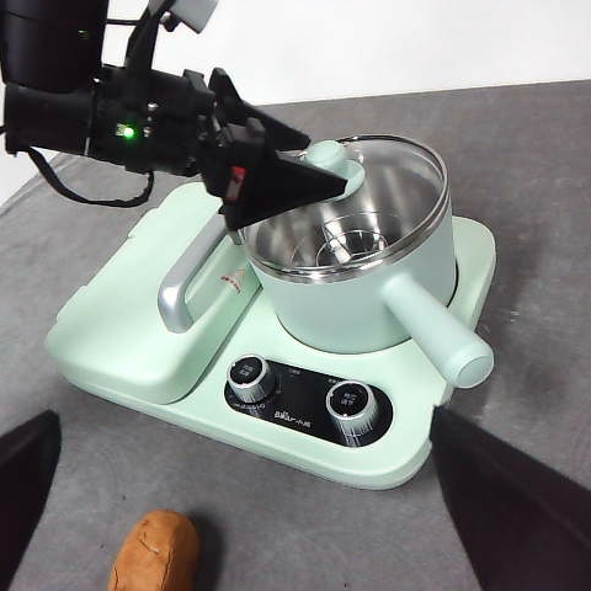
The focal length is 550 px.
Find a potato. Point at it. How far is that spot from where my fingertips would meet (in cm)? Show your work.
Where the fingertips would meet: at (249, 427), depth: about 12.3 cm
Potato: at (155, 555), depth: about 37.3 cm
Ahead = object depth - fingertip depth = 37.3 - 12.3 = 25.0 cm
Right of the fingertips: about -6.1 cm
Down from the fingertips: about 14.6 cm
Distance = sqrt(ahead^2 + right^2 + down^2) = sqrt(25.0^2 + (-6.1)^2 + 14.6^2) = 29.6 cm
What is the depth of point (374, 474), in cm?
35.5
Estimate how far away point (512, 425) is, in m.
0.400
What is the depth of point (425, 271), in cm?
38.1
